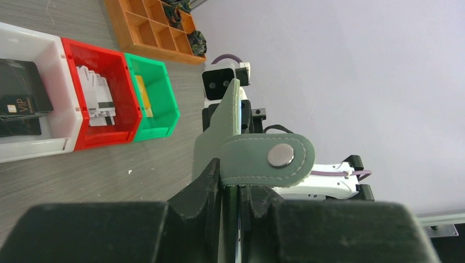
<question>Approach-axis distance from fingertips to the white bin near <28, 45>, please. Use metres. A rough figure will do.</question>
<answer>The white bin near <28, 45> is 0.24 metres ahead.</answer>
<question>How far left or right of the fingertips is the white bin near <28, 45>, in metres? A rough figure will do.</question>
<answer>It's 0.30 metres to the left.</answer>
